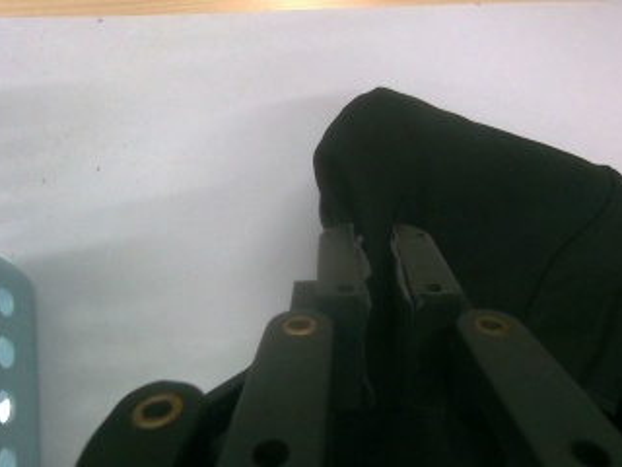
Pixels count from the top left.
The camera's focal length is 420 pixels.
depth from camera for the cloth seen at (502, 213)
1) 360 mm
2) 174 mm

2

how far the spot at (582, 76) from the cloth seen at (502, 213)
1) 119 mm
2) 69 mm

1

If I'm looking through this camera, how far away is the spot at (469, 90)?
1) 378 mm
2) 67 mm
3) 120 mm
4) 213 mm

4

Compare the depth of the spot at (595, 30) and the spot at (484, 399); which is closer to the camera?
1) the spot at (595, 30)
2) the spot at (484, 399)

2

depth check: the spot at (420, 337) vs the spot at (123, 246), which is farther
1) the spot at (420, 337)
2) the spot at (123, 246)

2

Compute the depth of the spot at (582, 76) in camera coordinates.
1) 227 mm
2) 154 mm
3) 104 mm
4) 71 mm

1

